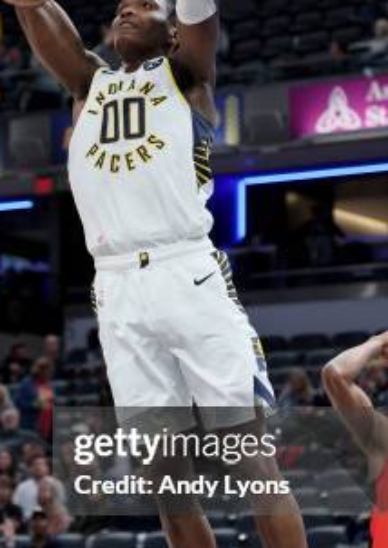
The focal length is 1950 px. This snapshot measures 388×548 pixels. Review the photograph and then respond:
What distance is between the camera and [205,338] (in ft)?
21.1

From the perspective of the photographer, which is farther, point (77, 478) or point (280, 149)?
point (280, 149)

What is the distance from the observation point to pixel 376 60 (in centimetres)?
2146

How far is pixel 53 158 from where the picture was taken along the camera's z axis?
23.2 metres

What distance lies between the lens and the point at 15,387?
2027 centimetres

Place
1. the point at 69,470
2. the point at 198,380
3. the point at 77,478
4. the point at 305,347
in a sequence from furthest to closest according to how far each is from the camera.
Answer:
the point at 305,347
the point at 69,470
the point at 77,478
the point at 198,380

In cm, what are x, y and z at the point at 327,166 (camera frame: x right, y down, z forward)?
(173, -140, 2545)

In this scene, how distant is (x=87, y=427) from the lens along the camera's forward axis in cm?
1381

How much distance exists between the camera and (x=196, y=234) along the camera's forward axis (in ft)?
21.5

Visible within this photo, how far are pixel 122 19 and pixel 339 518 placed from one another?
9436mm

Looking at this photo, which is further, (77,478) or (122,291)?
(77,478)

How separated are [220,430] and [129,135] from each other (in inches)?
40.9

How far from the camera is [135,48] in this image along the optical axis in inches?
266

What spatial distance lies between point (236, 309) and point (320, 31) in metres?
17.3

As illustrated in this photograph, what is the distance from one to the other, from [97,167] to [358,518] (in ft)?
30.1

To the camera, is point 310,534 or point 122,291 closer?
point 122,291

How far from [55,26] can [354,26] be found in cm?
1662

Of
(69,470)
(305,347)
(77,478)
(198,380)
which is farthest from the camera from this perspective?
(305,347)

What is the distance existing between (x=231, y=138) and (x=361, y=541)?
7736 millimetres

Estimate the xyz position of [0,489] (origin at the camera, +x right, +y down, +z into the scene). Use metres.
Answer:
(-1.67, 1.86, 16.82)

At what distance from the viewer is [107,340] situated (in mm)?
6579

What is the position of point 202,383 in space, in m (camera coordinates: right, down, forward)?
(0.03, 0.36, 6.44)

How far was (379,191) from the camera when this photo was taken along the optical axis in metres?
26.1
